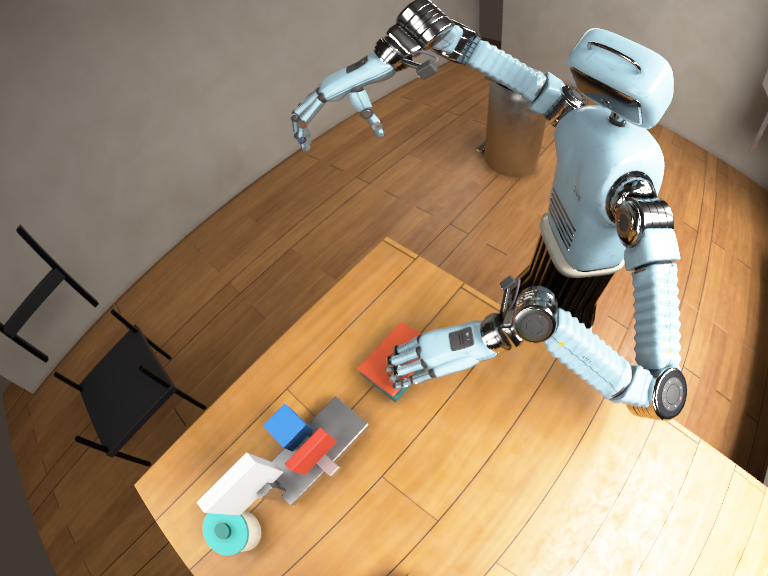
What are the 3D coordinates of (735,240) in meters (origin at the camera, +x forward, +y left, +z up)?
(1.963, -2.779, 0.376)

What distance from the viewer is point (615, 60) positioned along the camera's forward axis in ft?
1.45

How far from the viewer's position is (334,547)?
0.57m

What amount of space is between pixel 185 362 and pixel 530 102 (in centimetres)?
211.3

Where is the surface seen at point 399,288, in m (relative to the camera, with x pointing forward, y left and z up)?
(0.886, -0.037, -0.001)

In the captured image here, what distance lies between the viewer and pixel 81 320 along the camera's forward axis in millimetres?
2080

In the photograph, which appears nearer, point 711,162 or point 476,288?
point 476,288

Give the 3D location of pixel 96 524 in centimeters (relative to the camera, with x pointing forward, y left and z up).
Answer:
(136.6, 167.1, -137.5)

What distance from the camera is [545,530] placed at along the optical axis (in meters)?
0.54

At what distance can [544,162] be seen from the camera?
2.57 meters

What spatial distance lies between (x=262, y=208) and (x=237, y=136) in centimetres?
59.2

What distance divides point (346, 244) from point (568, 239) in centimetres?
163.7

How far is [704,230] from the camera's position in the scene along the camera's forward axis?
205.0cm

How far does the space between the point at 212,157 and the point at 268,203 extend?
557mm

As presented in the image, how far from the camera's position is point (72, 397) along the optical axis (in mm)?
1846

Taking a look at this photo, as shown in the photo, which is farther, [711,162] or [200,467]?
[711,162]

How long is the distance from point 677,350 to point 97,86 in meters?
2.69

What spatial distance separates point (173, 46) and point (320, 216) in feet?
5.05

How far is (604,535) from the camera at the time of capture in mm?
512

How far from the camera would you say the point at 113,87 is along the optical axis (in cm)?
153.8

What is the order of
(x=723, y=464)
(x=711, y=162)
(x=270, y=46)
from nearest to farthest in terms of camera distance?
(x=723, y=464), (x=270, y=46), (x=711, y=162)

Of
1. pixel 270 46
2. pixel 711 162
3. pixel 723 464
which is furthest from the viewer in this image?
pixel 711 162
